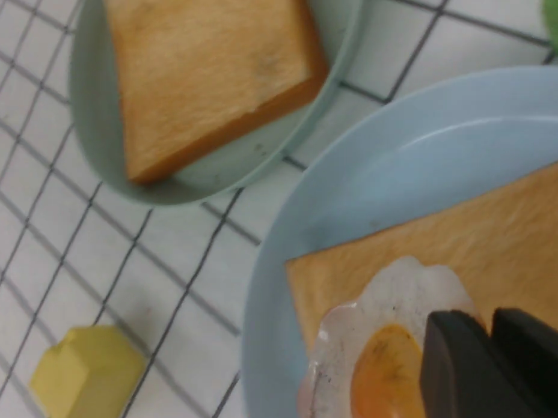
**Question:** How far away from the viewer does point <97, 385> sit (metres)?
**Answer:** 0.266 metres

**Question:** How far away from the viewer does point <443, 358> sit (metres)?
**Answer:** 0.095 metres

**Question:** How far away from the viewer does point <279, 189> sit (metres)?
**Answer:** 0.256 metres

